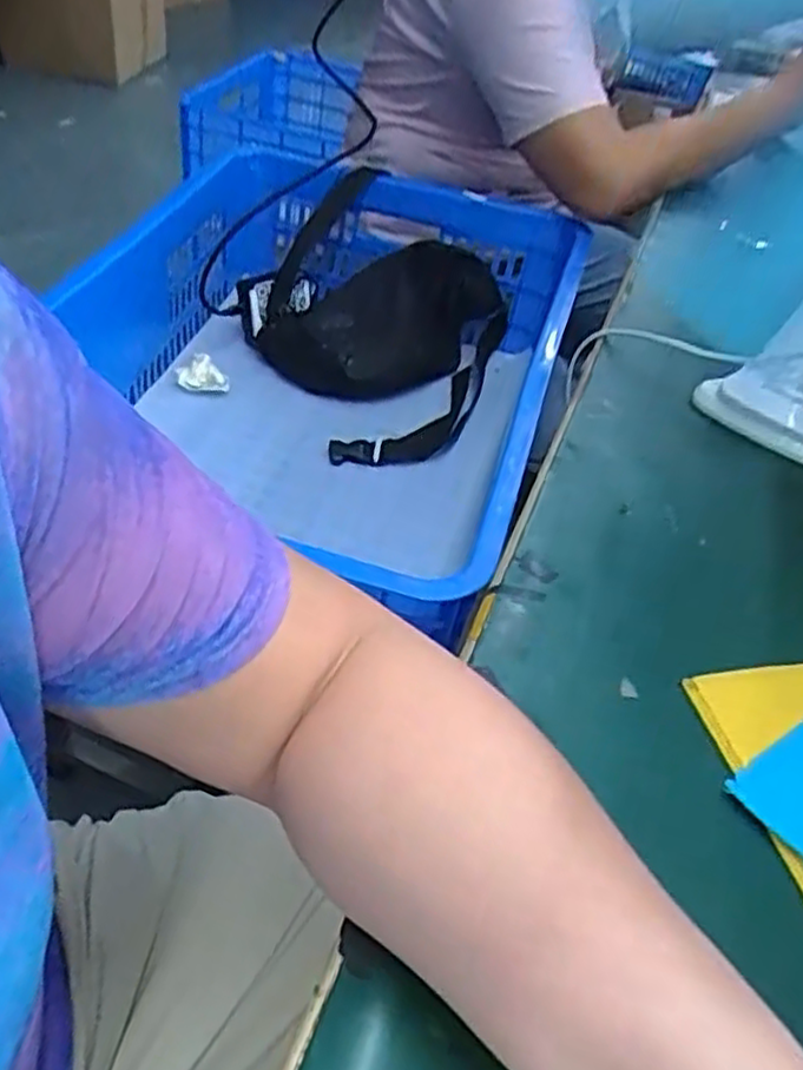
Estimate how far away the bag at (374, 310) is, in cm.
89.4
